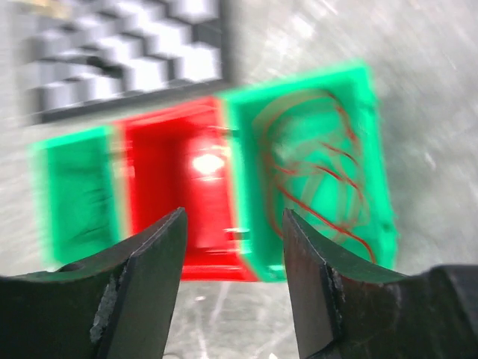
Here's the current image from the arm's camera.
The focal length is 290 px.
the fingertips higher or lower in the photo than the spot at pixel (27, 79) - lower
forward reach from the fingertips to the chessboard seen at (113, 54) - 27.0 centimetres
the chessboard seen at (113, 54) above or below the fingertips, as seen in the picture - above
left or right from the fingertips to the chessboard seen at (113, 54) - left
